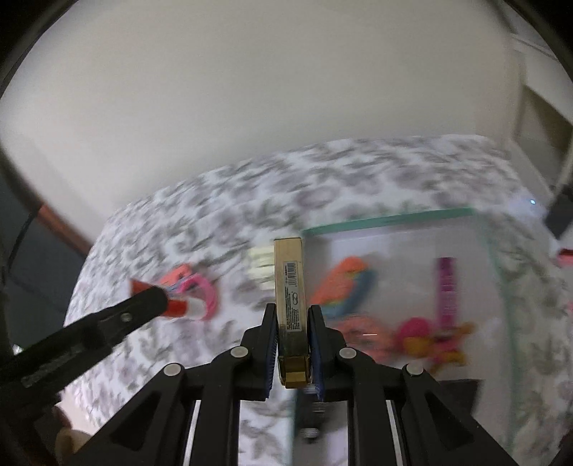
Prompt: To grasp the gold box, what opening width is needed?
Response: Around 1.5 centimeters, I'd say.

Prompt: Depth reading at the green-rimmed bin?
Response: It's about 24.3 centimeters away.

Prompt: Please estimate how far the green-rimmed bin seen at [390, 218] lies from the gold box seen at [289, 283].
Response: Best guess: 18.5 centimeters.

